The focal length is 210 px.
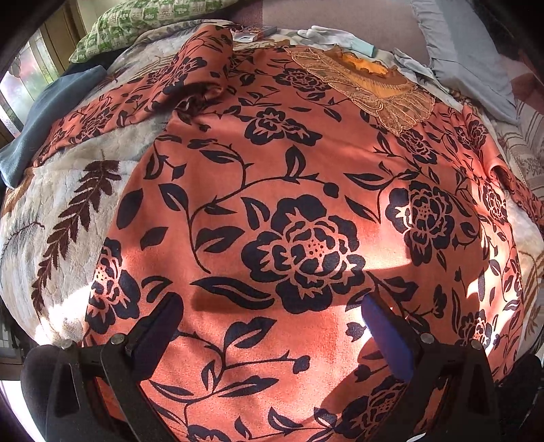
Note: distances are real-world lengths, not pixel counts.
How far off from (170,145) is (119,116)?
130 mm

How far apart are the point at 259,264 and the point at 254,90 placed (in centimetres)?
20.3

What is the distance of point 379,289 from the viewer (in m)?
0.117

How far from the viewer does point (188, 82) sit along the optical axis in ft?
0.501

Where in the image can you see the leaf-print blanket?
[64,210]

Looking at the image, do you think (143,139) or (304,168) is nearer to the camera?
(304,168)

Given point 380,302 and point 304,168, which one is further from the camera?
point 304,168

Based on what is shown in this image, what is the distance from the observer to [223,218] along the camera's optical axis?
0.433ft

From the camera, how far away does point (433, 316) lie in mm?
115

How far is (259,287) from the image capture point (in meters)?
0.121

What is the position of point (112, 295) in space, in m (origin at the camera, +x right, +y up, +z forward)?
(-0.111, -0.043, 0.110)

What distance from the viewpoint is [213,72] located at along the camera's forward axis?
0.160m

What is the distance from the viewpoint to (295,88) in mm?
209

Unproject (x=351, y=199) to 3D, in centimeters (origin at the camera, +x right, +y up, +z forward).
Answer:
(5.4, 2.3, 13.2)

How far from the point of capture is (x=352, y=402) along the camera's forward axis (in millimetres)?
91

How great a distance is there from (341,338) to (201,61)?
278mm

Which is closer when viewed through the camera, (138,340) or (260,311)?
(138,340)
